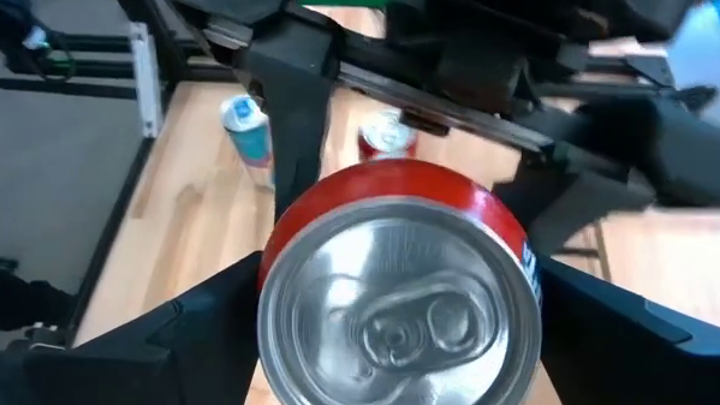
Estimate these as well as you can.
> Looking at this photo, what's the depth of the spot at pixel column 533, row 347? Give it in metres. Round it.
approx. 0.08 m
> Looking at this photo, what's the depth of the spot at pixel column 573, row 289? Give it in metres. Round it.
approx. 0.08 m
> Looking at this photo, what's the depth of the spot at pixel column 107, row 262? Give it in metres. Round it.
approx. 0.48 m
